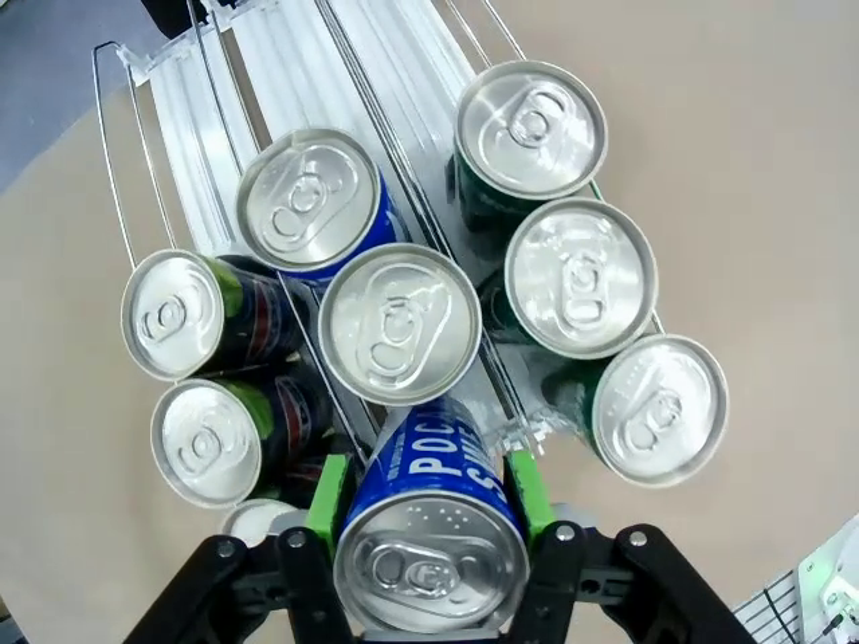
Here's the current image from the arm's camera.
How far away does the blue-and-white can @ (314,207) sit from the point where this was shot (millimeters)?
Approx. 154 millimeters
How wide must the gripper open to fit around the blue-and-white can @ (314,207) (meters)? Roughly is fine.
Approx. 0.05 meters
